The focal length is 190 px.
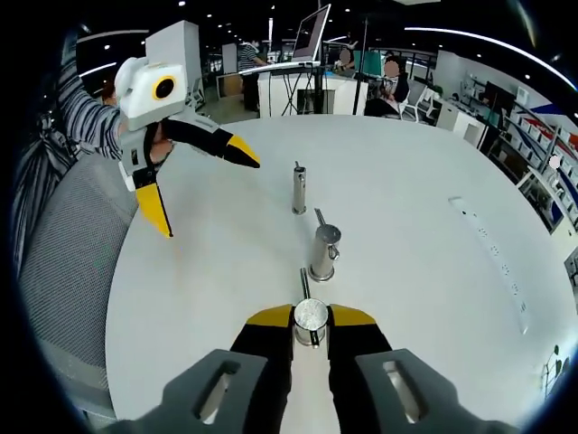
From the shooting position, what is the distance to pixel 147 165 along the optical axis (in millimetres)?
130

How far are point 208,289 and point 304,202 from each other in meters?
0.153

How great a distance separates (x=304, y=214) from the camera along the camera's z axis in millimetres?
246

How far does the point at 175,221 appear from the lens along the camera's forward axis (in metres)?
0.235

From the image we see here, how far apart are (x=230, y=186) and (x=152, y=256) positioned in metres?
0.160

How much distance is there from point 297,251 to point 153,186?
0.165 metres

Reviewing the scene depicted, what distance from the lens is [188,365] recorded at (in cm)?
11.6

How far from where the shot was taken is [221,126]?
0.487 m

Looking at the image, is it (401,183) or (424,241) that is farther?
(401,183)

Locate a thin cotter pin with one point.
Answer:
(306, 283)

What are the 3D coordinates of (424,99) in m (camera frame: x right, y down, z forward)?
(2.265, -2.220, 2.402)

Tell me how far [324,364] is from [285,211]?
0.186m

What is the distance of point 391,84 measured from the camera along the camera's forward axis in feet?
5.423

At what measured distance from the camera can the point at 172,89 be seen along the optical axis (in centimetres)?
12.5

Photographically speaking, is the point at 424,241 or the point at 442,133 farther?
the point at 442,133

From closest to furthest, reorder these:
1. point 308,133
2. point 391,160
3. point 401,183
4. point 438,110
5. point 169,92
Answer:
point 169,92 → point 401,183 → point 391,160 → point 308,133 → point 438,110

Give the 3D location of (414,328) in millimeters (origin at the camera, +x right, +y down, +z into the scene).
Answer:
(115, 107, 145)

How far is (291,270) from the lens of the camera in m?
0.193
